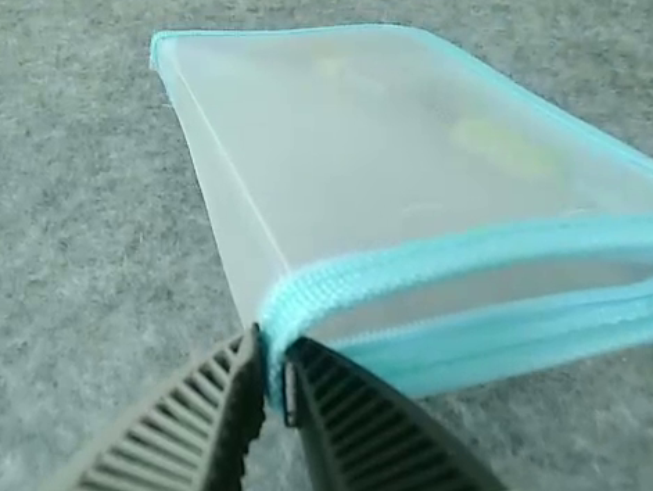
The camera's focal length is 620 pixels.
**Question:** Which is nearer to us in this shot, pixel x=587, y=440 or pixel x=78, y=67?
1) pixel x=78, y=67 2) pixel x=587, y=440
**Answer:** 2) pixel x=587, y=440

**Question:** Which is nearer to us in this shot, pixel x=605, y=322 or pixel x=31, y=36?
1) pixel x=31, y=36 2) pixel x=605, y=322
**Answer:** 2) pixel x=605, y=322

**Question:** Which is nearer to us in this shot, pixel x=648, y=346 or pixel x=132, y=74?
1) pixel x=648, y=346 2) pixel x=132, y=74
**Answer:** 1) pixel x=648, y=346

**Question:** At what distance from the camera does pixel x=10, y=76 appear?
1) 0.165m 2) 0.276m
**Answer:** 2) 0.276m

